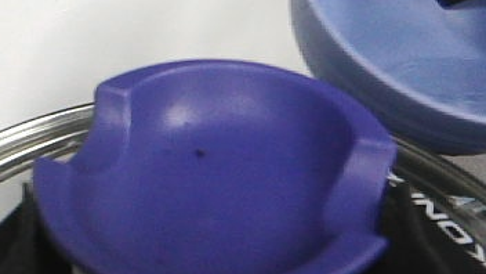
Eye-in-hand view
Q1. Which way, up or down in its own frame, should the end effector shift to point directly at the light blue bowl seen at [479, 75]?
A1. down

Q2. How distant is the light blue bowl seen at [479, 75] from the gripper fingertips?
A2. 25.0 centimeters

